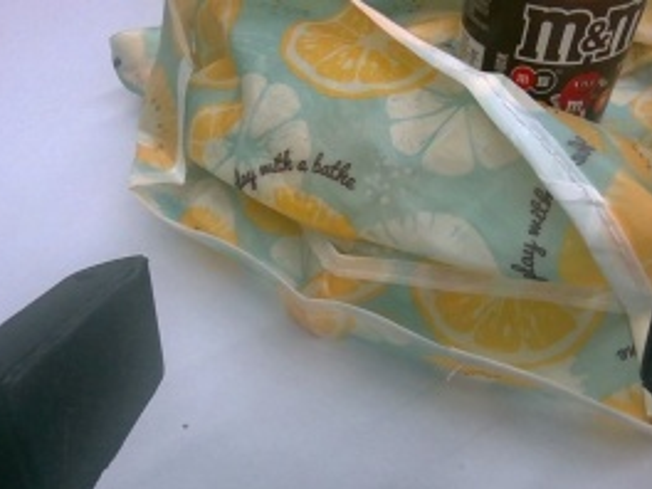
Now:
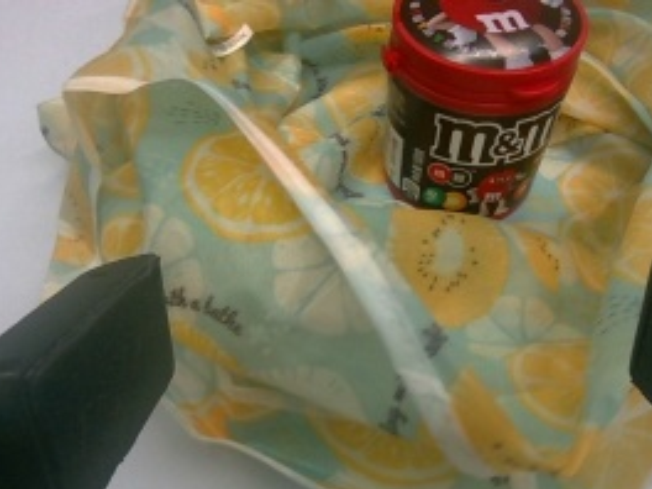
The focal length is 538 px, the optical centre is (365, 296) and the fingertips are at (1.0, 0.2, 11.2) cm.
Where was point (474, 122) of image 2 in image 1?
[565, 10]
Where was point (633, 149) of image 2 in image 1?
out of view
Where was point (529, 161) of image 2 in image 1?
[614, 65]
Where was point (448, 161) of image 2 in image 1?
[534, 62]
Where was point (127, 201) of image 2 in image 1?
[217, 92]
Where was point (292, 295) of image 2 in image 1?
[411, 139]
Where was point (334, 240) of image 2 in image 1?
[461, 74]
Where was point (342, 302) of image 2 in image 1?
[468, 137]
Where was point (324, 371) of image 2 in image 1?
[447, 217]
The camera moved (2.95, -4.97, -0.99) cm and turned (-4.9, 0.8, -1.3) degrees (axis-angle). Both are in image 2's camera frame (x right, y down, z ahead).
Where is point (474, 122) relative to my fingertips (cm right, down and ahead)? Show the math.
Same point in image 1: (565, 10)
Lens distortion: small
Corrected for the turn = (565, 10) rotated by (4.9, -0.8, 1.3) degrees = (574, -45)
Parallax in y = -45 − 122 = -167 px
Pixels from centre = -45 − 296 = -341 px
Depth = (focal length × move down − pixels from centre × move ahead) ÷ parallax = (538 × (-4.97) − (-341) × (-0.99)) ÷ (-167) = (-2673.86 − 337.59) ÷ (-167) = -3011.45 ÷ (-167) = 18.0 cm
Right of the camera = (x − centre x) × depth ÷ focal length = (474 − 365) × 18.0 ÷ 538 = 3.6 cm
Down from the camera = (y − centre y) × depth ÷ focal length = (122 − 296) × 18.0 ÷ 538 = -5.8 cm
From the fingertips = (right, down, depth) − fingertips = (3.6, -5.8, 18.0) − (1.0, 0.2, 11.2) = (2.6, -6.0, 6.8) cm
Is that point where the fingertips would close? no
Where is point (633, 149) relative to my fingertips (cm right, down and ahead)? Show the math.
Same point in image 1: out of view, so can't triangulate
Depth by eye ≈ 23.3 cm
Right of the camera = (x − centre x) × depth ÷ focal length = (633 − 365) × 23.3 ÷ 538 = 11.6 cm
Down from the camera = (y − centre y) × depth ÷ focal length = (149 − 296) × 23.3 ÷ 538 = -6.4 cm
From the fingertips = (right, down, depth) − fingertips = (11.6, -6.4, 23.3) − (1.0, 0.2, 11.2) = (10.6, -6.6, 12.1) cm
Is that point where the fingertips would close? no
